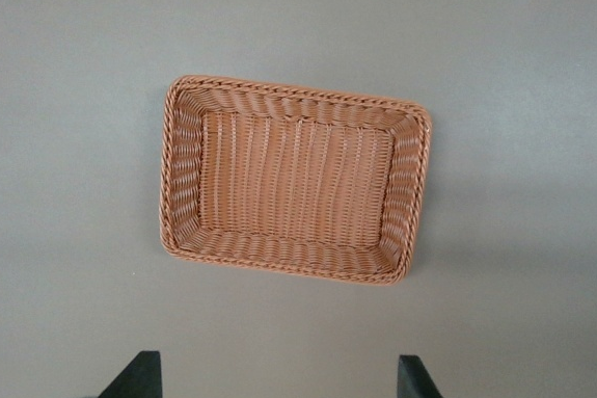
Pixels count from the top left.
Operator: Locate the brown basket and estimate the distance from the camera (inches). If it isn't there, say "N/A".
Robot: (294,179), 23 inches
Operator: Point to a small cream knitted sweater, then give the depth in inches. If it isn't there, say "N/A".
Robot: N/A
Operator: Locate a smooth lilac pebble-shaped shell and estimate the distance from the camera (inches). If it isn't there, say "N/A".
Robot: N/A
